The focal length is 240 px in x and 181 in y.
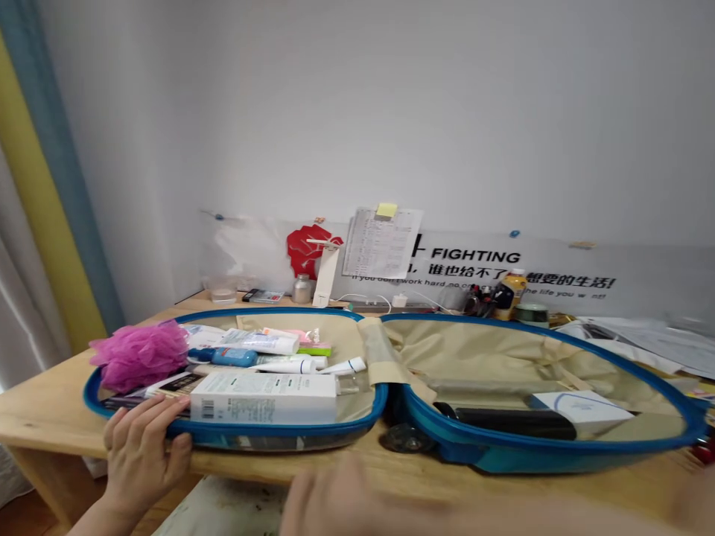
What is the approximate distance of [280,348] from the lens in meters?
0.390

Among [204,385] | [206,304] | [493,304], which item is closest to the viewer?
[204,385]

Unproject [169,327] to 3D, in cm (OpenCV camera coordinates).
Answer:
(-31.3, 13.0, 34.9)

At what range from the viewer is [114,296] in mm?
665

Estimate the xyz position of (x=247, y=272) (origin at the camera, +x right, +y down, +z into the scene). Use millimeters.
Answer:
(-445, 20, 896)

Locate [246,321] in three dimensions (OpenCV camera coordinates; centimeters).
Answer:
(-24.4, 15.7, 48.3)

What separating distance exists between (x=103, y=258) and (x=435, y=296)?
1086 mm

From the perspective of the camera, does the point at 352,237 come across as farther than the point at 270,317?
Yes

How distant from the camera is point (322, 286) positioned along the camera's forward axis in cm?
80.1

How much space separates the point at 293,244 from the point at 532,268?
2.640ft

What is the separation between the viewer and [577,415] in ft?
1.293

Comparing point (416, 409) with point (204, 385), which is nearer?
point (204, 385)

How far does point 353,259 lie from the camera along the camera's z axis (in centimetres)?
82.2

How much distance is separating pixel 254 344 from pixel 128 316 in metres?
0.673

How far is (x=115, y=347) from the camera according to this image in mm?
276

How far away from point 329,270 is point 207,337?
1.482 ft

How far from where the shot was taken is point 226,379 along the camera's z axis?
0.269 meters

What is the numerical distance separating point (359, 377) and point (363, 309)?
458 mm

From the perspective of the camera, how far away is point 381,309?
813 millimetres

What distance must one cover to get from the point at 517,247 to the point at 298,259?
0.740m

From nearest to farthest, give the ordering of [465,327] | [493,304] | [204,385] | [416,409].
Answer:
[204,385] → [416,409] → [465,327] → [493,304]

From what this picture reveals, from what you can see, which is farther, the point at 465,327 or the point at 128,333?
the point at 465,327

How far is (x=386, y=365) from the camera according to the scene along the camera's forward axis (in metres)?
0.353
